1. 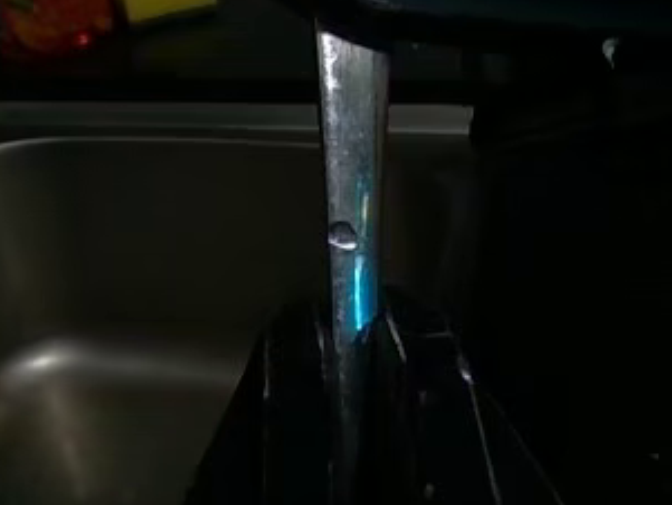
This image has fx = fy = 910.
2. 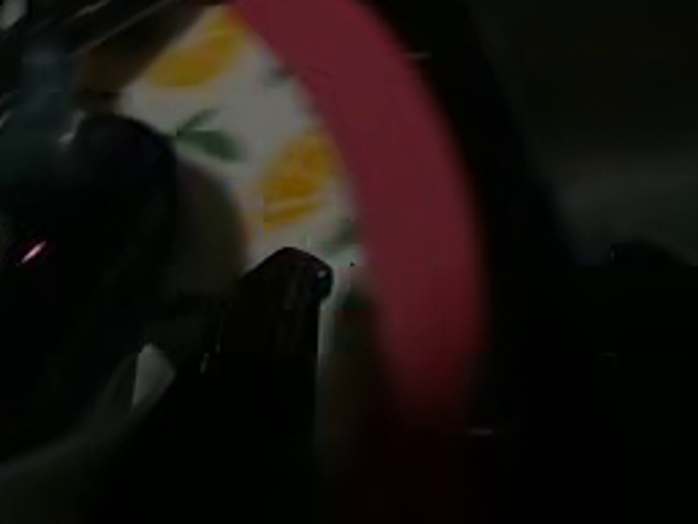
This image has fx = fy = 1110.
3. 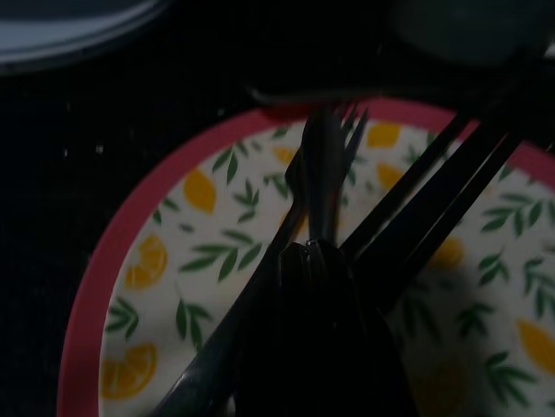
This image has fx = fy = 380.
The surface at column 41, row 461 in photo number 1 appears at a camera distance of 58.6 cm.
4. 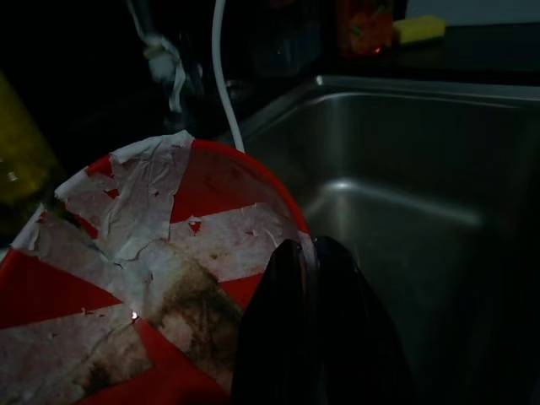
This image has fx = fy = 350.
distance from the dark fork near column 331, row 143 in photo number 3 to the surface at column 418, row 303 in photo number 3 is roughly 7.4 cm
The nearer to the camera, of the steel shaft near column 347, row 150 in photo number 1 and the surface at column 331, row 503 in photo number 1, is the surface at column 331, row 503 in photo number 1.
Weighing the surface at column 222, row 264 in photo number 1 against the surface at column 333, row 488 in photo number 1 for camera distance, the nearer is the surface at column 333, row 488 in photo number 1.
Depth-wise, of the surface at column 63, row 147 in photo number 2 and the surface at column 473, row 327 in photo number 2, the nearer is the surface at column 473, row 327 in photo number 2.
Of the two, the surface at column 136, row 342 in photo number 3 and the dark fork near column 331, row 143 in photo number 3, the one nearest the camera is the surface at column 136, row 342 in photo number 3.
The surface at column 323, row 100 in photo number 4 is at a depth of 54.4 cm.
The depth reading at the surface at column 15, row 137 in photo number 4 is 30.5 cm.
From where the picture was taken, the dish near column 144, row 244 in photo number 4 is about 15.4 cm away.
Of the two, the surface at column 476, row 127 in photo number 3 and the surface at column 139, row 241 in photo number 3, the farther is the surface at column 476, row 127 in photo number 3.
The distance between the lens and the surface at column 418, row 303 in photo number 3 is 13.2 cm.
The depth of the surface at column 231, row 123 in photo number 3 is 17.0 cm.
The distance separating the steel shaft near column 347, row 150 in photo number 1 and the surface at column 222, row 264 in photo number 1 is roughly 50.2 cm.
